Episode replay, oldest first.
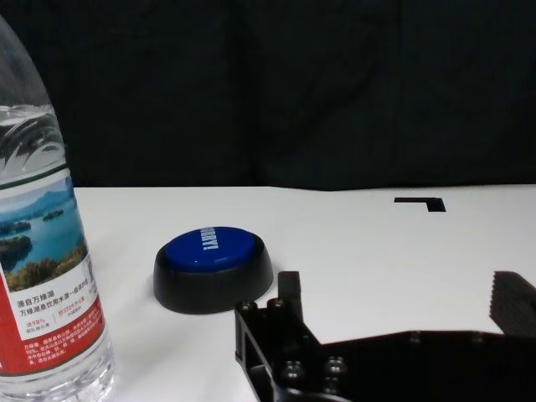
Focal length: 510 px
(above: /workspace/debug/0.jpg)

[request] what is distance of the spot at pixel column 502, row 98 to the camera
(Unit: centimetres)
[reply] ~49.8 centimetres
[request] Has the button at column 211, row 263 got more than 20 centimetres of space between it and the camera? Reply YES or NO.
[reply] YES
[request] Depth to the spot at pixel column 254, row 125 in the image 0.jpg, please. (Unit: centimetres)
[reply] ~59.1 centimetres
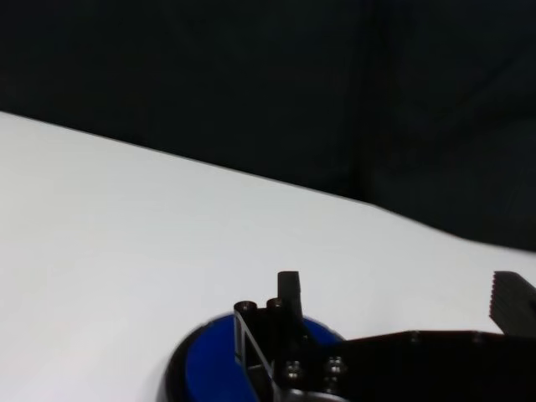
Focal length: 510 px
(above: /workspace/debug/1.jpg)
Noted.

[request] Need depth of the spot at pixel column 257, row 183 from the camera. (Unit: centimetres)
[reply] ~43.6 centimetres
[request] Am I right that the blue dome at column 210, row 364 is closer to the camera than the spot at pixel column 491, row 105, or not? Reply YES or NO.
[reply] YES
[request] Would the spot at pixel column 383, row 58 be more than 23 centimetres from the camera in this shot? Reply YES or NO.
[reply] YES
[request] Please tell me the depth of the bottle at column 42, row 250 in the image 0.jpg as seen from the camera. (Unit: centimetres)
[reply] ~22.4 centimetres
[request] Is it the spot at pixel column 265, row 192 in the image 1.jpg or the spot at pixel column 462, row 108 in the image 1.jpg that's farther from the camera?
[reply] the spot at pixel column 265, row 192 in the image 1.jpg
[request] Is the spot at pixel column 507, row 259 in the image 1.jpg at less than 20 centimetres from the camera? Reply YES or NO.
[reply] NO
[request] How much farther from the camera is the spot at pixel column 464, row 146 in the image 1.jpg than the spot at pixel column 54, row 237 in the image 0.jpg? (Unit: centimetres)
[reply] 12.9 centimetres
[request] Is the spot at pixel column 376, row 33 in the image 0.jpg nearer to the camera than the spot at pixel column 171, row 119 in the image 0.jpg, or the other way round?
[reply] the spot at pixel column 376, row 33 in the image 0.jpg
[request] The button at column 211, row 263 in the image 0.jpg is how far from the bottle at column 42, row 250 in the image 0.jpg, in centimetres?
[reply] ~12.9 centimetres
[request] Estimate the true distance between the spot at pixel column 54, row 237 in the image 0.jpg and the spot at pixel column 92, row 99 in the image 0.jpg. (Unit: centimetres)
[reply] ~40.4 centimetres
